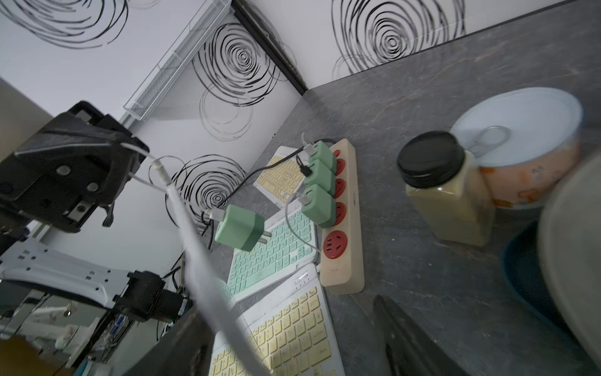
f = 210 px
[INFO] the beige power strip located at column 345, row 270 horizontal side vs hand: right
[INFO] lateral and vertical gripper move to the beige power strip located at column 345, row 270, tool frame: 5.7 cm right, 10.1 cm down
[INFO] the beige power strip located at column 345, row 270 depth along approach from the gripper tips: 11.6 cm
